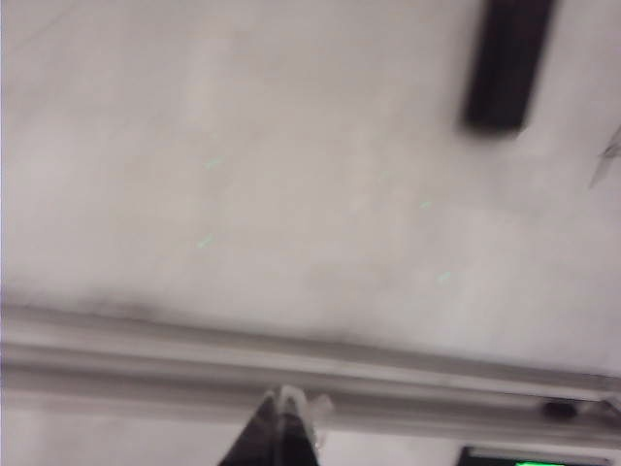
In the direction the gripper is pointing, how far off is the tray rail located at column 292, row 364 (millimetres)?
It's 261 millimetres.

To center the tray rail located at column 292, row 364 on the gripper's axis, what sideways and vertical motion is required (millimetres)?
Aligning the claw with the tray rail located at column 292, row 364 in the gripper's frame takes 20 millimetres to the left and 251 millimetres down.

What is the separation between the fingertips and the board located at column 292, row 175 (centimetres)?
The board located at column 292, row 175 is 29.2 centimetres away.

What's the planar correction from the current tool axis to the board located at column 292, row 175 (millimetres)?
To line the gripper up with the board located at column 292, row 175 in its own frame, it should move 16 millimetres to the left and 58 millimetres down.

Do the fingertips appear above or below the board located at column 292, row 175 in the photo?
In the photo, the fingertips are below the board located at column 292, row 175.

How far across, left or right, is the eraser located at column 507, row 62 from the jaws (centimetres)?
For the eraser located at column 507, row 62: 16.6 centimetres to the right.

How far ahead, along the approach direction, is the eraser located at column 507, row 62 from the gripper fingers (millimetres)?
Looks like 335 millimetres.

